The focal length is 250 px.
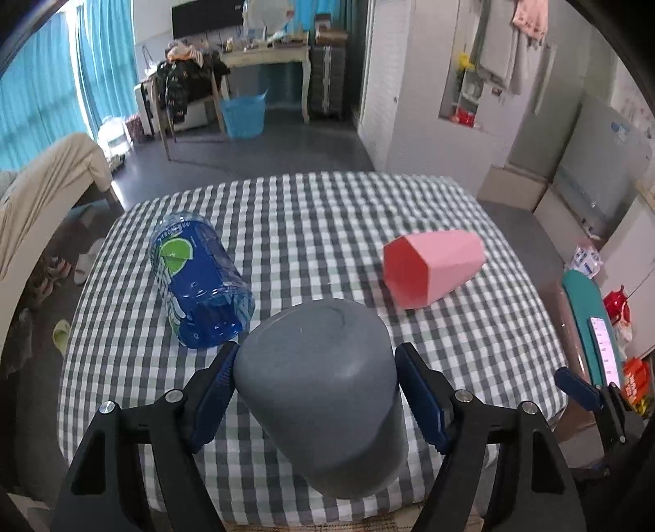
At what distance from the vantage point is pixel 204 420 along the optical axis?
66 mm

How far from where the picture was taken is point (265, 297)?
22.8 centimetres

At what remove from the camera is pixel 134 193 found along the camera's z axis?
125.3 cm

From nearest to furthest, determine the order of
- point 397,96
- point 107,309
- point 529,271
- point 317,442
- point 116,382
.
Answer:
1. point 317,442
2. point 116,382
3. point 107,309
4. point 397,96
5. point 529,271

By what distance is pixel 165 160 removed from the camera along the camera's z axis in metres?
1.506

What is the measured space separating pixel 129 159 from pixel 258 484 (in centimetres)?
256.5

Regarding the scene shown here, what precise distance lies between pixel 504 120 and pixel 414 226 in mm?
1221

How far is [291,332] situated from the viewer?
0.095 meters

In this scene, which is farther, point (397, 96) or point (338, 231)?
point (397, 96)

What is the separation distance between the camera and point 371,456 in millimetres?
84

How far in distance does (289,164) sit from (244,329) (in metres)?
1.409

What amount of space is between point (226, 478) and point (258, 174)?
144.9cm

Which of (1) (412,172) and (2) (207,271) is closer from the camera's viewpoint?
(2) (207,271)

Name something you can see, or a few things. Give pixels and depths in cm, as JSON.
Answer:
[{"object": "grey cup", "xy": [324, 393], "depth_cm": 7.5}, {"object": "checked table", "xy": [311, 229], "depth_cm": 28.2}, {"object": "blue plastic bottle", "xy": [197, 282], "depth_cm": 15.9}, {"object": "pink faceted cup", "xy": [430, 266], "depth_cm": 17.9}]

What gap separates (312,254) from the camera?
0.260 metres

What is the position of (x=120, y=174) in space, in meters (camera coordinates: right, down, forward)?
(-1.622, -0.868, 1.455)

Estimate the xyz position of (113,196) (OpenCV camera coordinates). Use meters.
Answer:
(-1.311, -0.542, 1.150)

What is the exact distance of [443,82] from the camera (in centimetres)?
71.5
